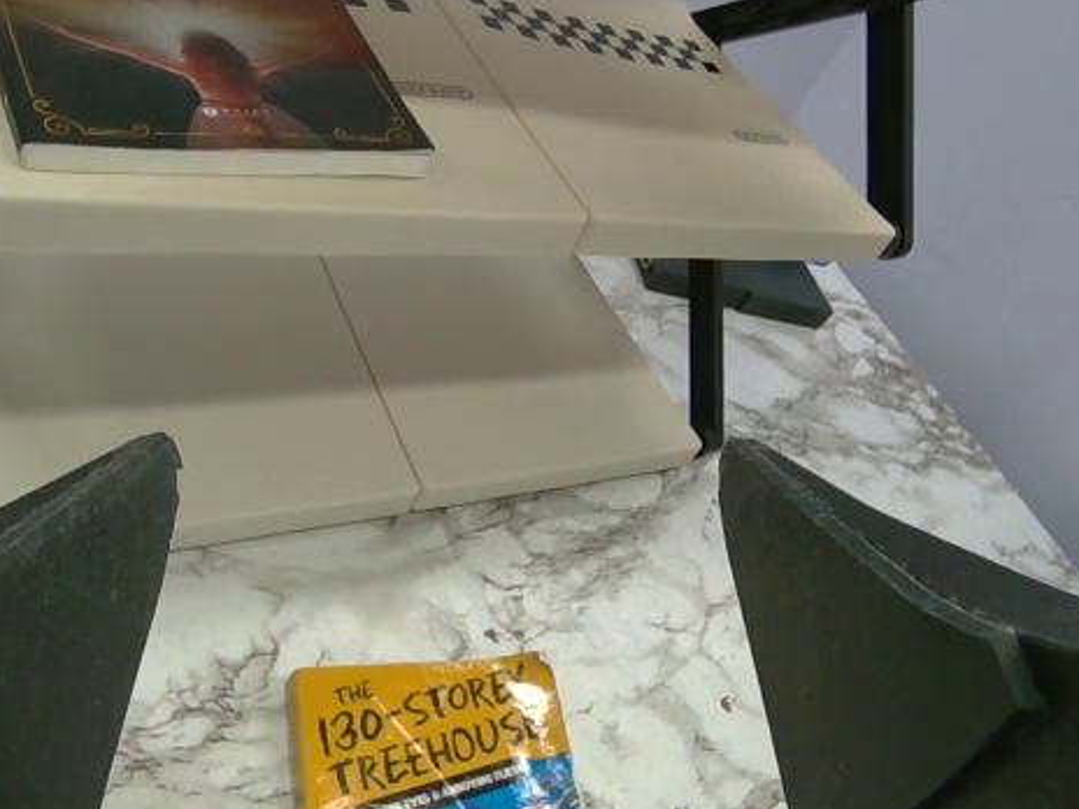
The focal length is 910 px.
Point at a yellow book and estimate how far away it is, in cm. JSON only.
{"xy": [431, 763], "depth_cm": 41.9}
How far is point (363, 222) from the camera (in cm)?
33.2
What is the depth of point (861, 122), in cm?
101.8
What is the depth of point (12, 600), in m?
0.097
